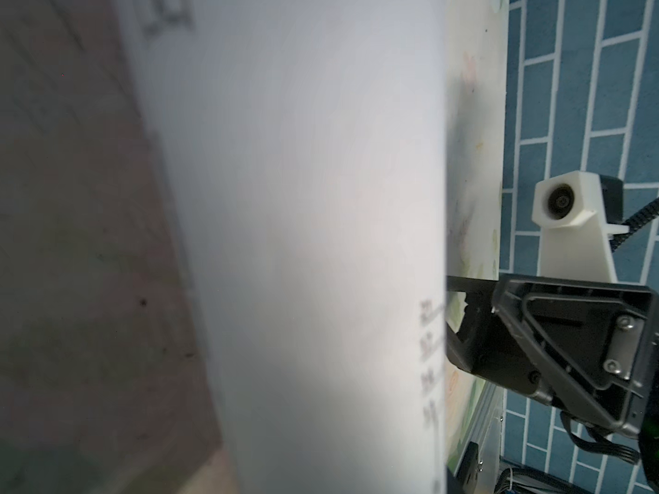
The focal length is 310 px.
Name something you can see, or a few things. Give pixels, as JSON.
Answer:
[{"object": "sheet", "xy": [310, 216]}]

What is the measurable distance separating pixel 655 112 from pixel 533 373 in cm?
37.7

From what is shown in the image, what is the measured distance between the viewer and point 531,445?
1.838 ft

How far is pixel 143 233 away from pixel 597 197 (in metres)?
0.22

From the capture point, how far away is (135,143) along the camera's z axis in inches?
3.08

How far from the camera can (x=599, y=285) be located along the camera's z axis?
138mm

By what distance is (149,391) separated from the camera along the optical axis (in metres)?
0.08

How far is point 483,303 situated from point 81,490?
20.4cm

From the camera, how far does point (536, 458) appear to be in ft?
1.84

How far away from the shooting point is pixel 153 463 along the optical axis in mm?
81

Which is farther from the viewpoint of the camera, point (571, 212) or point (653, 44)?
point (653, 44)

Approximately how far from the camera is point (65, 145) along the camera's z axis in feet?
0.23

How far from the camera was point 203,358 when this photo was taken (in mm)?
91

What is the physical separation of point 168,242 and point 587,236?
0.702 feet

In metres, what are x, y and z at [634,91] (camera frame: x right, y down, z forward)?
(0.358, -0.171, 0.349)

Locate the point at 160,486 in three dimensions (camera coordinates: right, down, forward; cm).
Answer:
(-4.5, 6.0, 8.3)

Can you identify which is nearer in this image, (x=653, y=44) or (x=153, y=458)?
(x=153, y=458)

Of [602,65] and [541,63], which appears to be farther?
[541,63]
